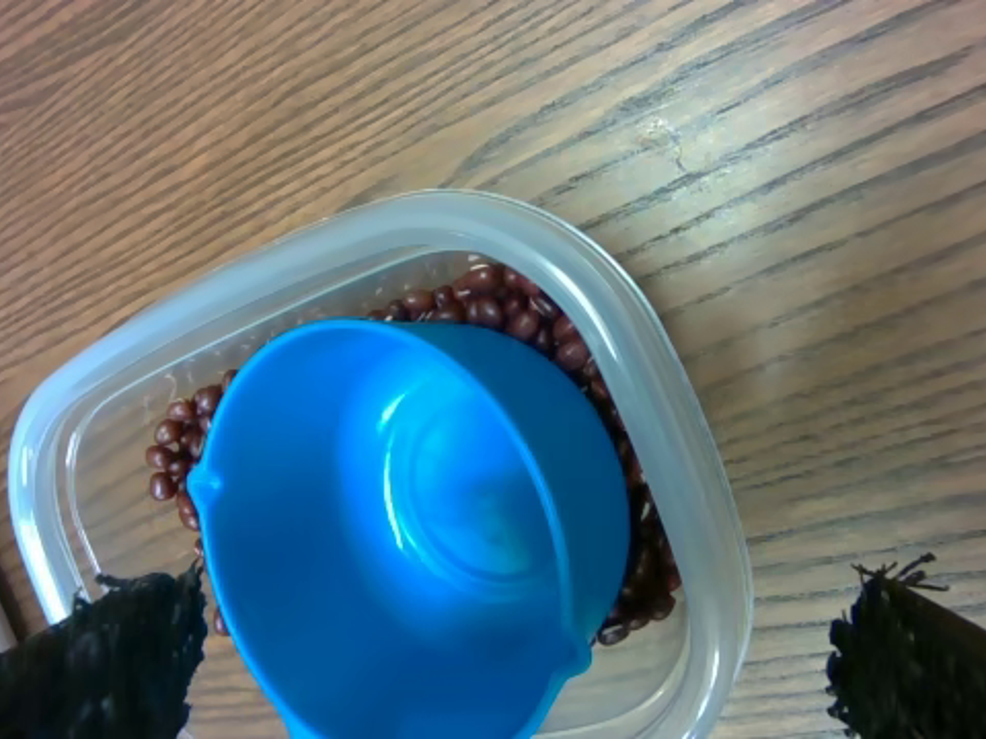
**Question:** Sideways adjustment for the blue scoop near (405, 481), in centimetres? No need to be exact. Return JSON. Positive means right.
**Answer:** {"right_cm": -3}

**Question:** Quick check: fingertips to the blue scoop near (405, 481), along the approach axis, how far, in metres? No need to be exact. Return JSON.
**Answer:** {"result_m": 0.07}

